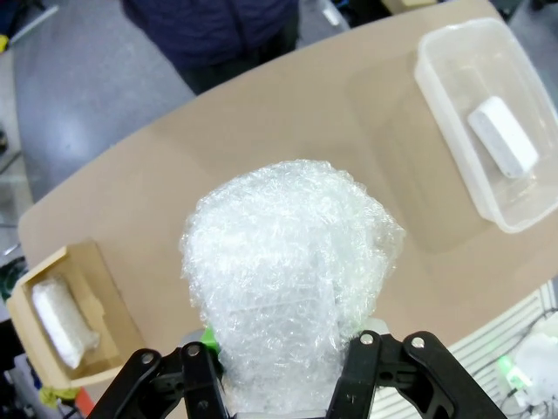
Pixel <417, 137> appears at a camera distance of 49.1 cm.
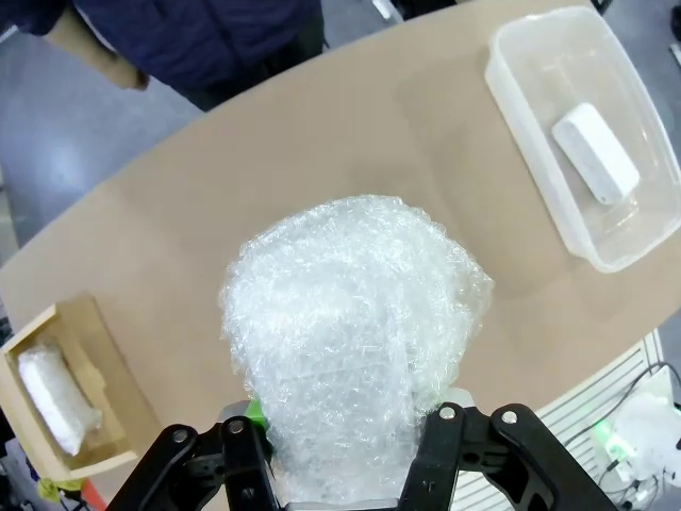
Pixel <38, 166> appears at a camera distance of 142.7 cm.
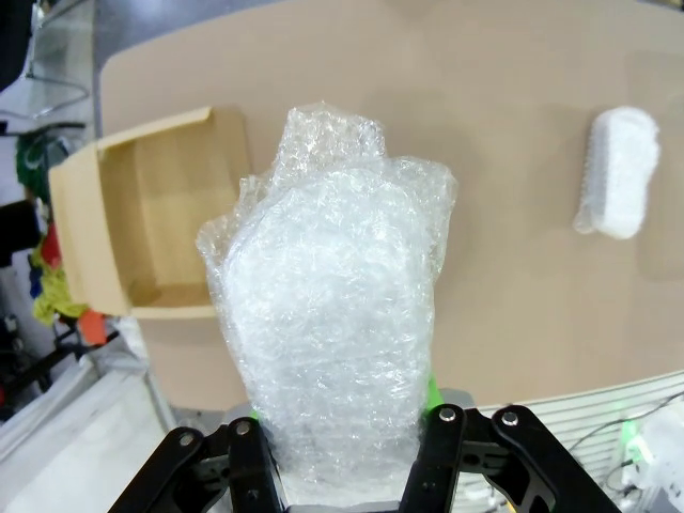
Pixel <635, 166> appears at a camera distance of 34.5 cm.
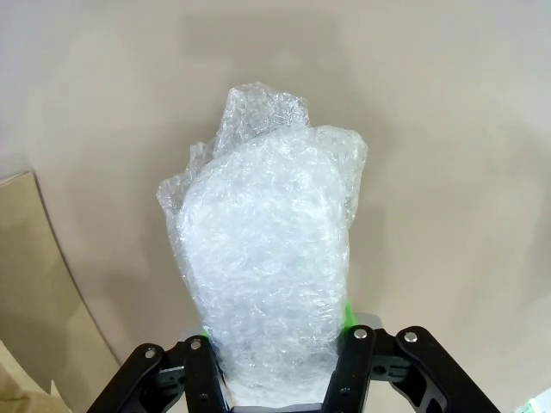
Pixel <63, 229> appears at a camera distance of 16.6 cm.
